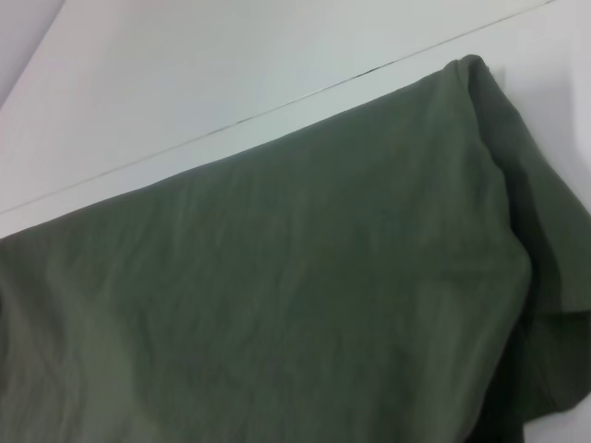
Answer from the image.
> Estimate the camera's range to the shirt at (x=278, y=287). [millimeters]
roughly 312 mm
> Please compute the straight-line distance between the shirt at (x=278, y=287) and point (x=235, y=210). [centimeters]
roughly 8.4 cm
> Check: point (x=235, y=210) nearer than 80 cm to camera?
yep
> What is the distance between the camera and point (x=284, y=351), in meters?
roughly 0.285 m
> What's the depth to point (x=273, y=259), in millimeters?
roughly 327 mm
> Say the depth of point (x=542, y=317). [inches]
roughly 8.6 in
